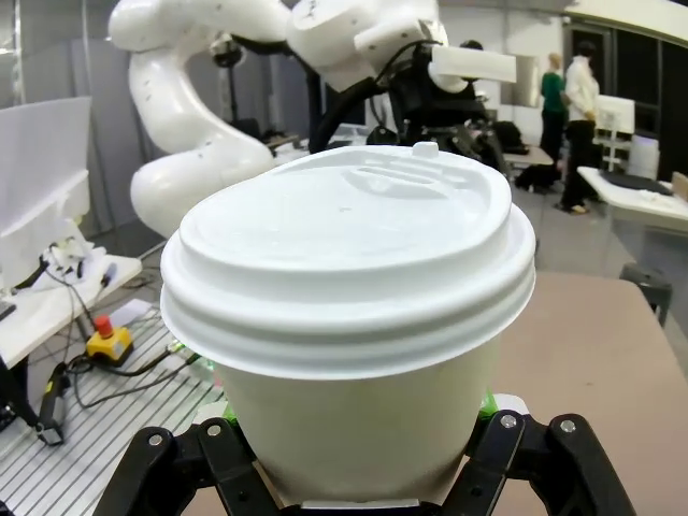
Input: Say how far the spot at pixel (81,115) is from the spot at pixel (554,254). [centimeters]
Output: roughly 287.0 cm
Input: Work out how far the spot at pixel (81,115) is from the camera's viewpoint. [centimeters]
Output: roughly 91.2 cm
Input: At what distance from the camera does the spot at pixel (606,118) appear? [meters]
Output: roughly 3.590 m
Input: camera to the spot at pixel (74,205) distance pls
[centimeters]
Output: roughly 91.9 cm
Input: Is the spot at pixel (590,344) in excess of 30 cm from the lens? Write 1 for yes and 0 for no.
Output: 1
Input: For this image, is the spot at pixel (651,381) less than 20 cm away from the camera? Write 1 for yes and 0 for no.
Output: 0
